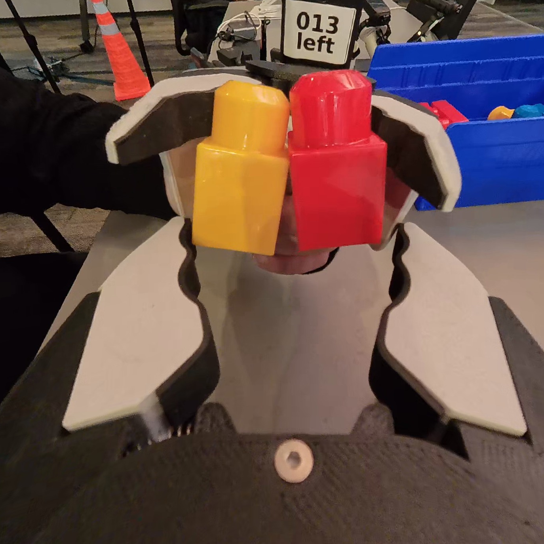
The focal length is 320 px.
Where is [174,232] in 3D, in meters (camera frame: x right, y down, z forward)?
(-0.034, -0.015, 0.114)

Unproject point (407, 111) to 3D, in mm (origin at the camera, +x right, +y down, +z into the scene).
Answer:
(53, -63, 114)

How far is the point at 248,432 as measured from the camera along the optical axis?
209 mm

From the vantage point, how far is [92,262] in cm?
30.9

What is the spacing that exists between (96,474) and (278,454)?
0.030m

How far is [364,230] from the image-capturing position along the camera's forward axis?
0.365ft

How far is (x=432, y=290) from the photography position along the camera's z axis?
0.087m

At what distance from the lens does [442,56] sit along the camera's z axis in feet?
1.181

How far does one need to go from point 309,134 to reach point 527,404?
0.087 meters

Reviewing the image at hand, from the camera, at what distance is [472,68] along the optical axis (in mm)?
370

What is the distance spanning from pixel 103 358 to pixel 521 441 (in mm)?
84

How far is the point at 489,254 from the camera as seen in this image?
0.273 m

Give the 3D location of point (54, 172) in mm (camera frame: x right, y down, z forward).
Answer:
(-207, -99, 314)

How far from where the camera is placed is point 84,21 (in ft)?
10.019

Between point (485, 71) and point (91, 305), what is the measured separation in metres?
0.514

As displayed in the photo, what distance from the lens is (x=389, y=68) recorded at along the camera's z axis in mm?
369
